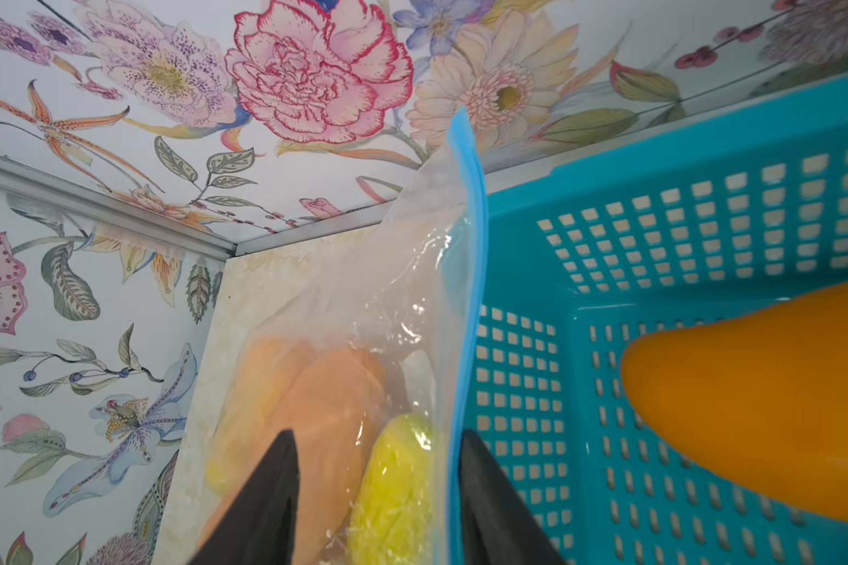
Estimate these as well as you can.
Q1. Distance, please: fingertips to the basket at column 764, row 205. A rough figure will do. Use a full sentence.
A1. The gap between the jaw tips and the basket is about 7 inches.

